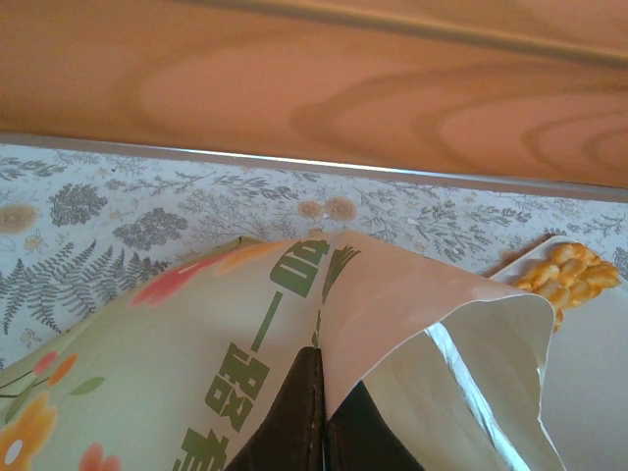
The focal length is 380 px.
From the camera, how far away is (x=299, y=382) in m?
0.07

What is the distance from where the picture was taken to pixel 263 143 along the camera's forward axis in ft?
1.73

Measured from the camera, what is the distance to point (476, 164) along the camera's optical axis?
58.2cm

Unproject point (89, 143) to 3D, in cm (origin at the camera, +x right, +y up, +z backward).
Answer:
(-28.6, 11.5, -48.3)

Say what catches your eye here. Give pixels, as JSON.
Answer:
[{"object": "green lettering", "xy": [245, 378]}]

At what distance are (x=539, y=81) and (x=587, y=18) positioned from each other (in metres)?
0.08

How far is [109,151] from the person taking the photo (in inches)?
18.84

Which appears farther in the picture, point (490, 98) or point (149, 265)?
point (490, 98)

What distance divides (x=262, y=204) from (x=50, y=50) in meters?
0.28

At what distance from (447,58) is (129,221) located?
0.41m

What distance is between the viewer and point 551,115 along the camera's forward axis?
523mm

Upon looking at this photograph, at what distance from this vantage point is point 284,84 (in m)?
0.47

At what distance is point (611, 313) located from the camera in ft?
1.47

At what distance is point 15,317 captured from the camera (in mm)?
334

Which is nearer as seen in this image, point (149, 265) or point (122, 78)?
point (149, 265)

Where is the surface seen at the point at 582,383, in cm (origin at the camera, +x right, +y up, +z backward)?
(27.3, -15.2, -38.5)

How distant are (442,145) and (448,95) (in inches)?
3.10
